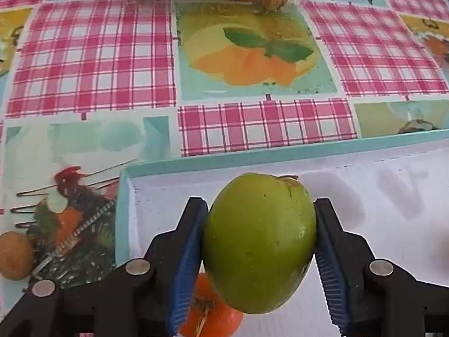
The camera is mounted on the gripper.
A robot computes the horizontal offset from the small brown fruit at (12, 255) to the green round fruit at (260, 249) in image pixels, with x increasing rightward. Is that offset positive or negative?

Positive.

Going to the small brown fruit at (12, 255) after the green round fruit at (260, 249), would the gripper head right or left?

Left.

